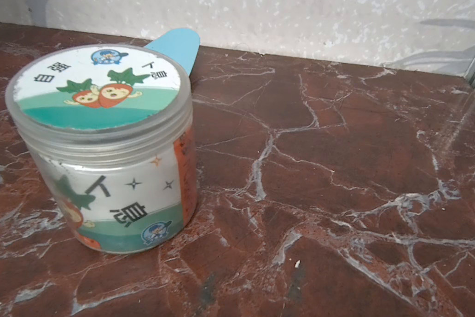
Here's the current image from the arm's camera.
If this photo were flipped top-to-bottom, on which side would the printed plastic jar appear, right or left?
left

The printed plastic jar would end up on which side, left or right, if the picture were turned through 360°?
left

